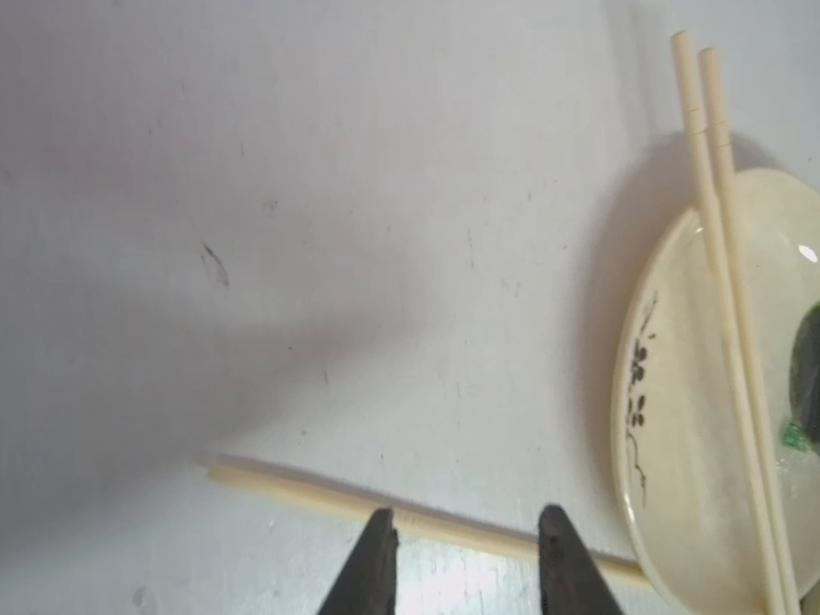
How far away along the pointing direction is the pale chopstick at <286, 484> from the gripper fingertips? Approx. 2.1 cm.
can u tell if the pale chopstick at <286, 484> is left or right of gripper Easy: left.
